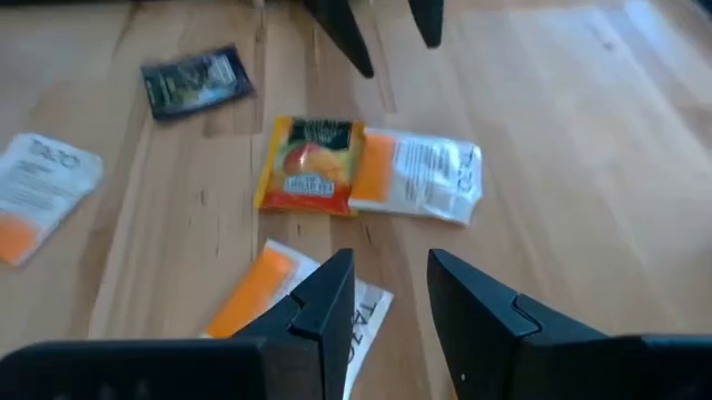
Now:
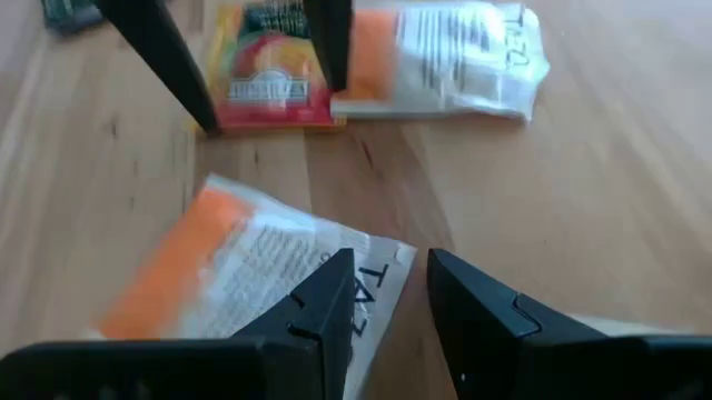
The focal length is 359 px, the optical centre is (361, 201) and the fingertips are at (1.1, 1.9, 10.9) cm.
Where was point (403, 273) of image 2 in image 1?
[384, 310]
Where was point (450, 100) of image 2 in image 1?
[421, 208]
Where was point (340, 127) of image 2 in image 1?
[353, 216]
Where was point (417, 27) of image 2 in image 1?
[406, 154]
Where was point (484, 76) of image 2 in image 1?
[443, 194]
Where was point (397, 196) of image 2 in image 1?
[385, 264]
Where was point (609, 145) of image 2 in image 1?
[511, 247]
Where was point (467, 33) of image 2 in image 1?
[436, 163]
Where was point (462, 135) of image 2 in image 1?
[426, 230]
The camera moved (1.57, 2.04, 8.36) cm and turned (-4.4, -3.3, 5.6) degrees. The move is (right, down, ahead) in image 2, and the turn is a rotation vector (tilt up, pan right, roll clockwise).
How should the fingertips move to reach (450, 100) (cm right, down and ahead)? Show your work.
In image 1: (421, 208)
Lens distortion: small
With the camera's turn undone = (421, 208) rotated by (4.4, 3.3, -5.6) degrees = (442, 173)
Disparity in y = 173 - 100 = 73 px
Pixels from centre = 173 - 201 = -28 px
Depth = (focal length * move down - pixels from centre * move ahead) / disparity = (359 * 2.04 - (-28) * 8.36) / 73 = (732.36 - (-234.08)) / 73 = 966.44 / 73 = 13.2 cm
Right of the camera = (x - centre x) * depth / focal length = (450 - 361) * 13.2 / 359 = 3.3 cm
Down from the camera = (y - centre y) * depth / focal length = (100 - 201) * 13.2 / 359 = -3.7 cm
From the fingertips = (right, down, depth) - fingertips = (3.3, -3.7, 13.2) - (1.1, 1.9, 10.9) = (2.2, -5.6, 2.3) cm
If I closed now, would that point be between the fingertips? no
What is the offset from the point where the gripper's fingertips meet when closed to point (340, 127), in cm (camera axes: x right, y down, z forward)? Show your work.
In image 1: (353, 216)
Lens distortion: small
With the camera's turn undone = (353, 216) rotated by (4.4, 3.3, -5.6) degrees = (374, 188)
Disparity in y = 188 - 127 = 61 px
Pixels from centre = 188 - 201 = -13 px
Depth = (focal length * move down - pixels from centre * move ahead) / disparity = (359 * 2.04 - (-13) * 8.36) / 61 = (732.36 - (-108.68)) / 61 = 841.04 / 61 = 13.8 cm
Right of the camera = (x - centre x) * depth / focal length = (340 - 361) * 13.8 / 359 = -0.8 cm
Down from the camera = (y - centre y) * depth / focal length = (127 - 201) * 13.8 / 359 = -2.8 cm
From the fingertips = (right, down, depth) - fingertips = (-0.8, -2.8, 13.8) - (1.1, 1.9, 10.9) = (-1.9, -4.7, 2.9) cm
If I closed now, would that point be between the fingertips? no
